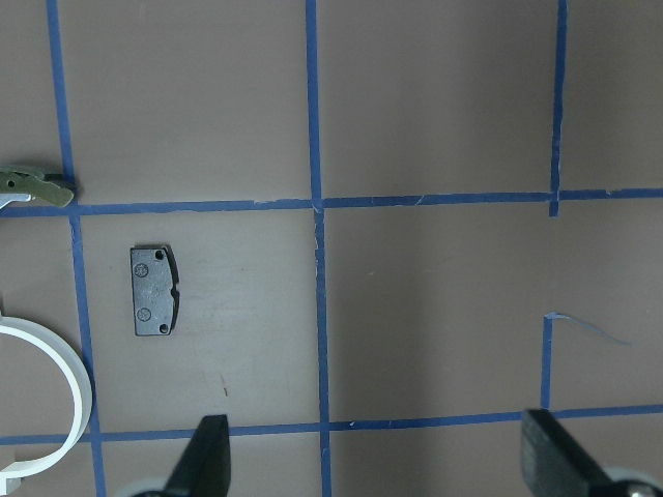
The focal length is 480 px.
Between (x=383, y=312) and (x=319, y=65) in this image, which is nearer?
(x=319, y=65)

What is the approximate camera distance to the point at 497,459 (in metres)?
0.530

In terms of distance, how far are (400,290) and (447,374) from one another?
106mm

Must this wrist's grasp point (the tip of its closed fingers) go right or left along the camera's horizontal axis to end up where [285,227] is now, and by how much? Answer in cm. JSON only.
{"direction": "left", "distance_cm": 6.2}

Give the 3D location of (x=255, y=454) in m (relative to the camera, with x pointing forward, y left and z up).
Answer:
(0.517, 0.085, -0.219)

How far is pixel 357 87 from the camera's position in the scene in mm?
468

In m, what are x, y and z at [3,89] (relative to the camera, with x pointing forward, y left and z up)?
(0.453, 0.314, 0.153)

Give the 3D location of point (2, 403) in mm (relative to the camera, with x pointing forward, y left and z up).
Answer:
(495, 344, -159)

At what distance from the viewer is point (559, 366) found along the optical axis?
0.518 m

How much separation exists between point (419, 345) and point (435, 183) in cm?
17.0

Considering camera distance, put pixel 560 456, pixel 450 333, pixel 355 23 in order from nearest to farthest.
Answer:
pixel 560 456 < pixel 355 23 < pixel 450 333

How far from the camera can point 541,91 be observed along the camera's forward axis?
0.476m

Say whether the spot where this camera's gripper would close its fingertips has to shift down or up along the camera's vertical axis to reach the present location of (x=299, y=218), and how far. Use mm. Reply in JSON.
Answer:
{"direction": "up", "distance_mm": 89}

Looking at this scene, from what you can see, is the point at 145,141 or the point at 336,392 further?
the point at 336,392

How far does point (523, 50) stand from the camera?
1.542 ft

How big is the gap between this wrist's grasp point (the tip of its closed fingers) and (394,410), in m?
0.379

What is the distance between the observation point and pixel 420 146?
0.479m

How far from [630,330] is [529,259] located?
140 millimetres

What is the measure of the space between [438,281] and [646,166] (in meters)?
0.244

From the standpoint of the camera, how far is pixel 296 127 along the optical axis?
47.1 cm

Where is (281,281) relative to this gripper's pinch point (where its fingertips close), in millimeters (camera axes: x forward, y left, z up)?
(331, 67, 26)

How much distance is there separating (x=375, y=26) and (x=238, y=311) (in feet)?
1.022

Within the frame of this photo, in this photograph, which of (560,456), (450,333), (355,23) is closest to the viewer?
(560,456)

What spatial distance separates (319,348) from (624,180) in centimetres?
35.9

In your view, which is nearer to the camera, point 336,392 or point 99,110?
point 99,110

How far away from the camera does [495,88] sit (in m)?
0.474

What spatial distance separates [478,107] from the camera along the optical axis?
0.476m
